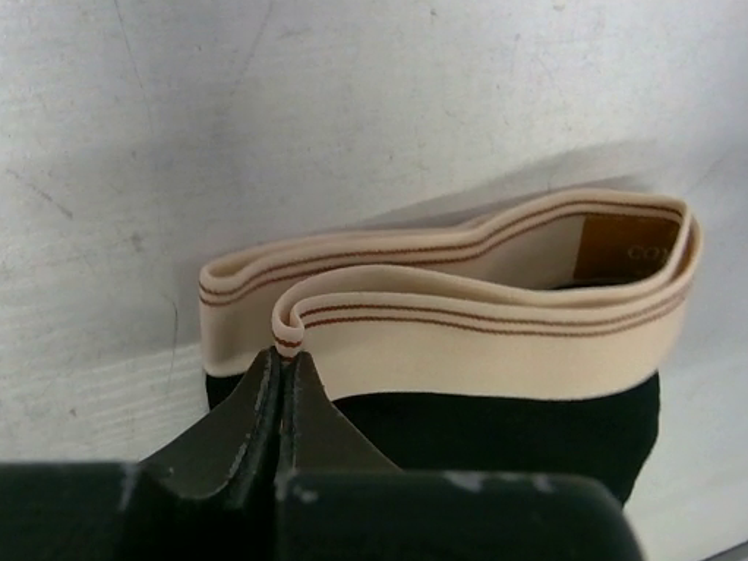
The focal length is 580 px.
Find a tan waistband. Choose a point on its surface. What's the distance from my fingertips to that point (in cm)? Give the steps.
Where the fingertips would meet: pixel (290, 360), depth: about 14.9 cm
Tan waistband: pixel (454, 309), depth: about 14.5 cm
Ahead = object depth - fingertip depth = 14.5 - 14.9 = -0.4 cm
Right of the fingertips: about 4.1 cm
Down from the fingertips: about -1.3 cm
Total distance = sqrt(ahead^2 + right^2 + down^2) = sqrt((-0.4)^2 + 4.1^2 + (-1.3)^2) = 4.3 cm
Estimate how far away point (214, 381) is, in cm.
16.3
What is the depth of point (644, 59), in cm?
15.6
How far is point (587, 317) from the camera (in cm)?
14.1
